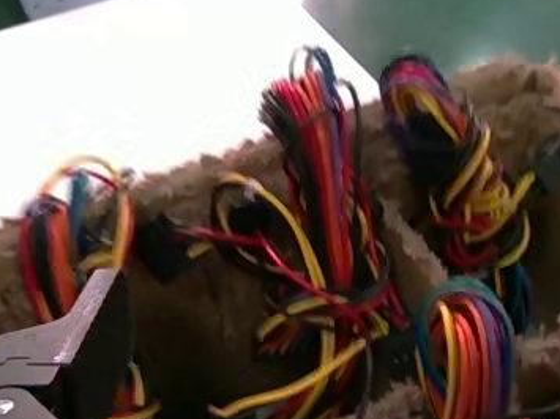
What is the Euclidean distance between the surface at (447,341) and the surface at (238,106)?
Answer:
0.498m
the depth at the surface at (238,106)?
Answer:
0.644m
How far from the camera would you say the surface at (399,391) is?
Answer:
0.202m
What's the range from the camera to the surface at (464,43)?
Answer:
1.653m
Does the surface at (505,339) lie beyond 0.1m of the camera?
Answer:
Yes
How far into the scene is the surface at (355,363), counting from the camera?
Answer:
0.225m
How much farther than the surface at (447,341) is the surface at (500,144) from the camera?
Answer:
0.094m
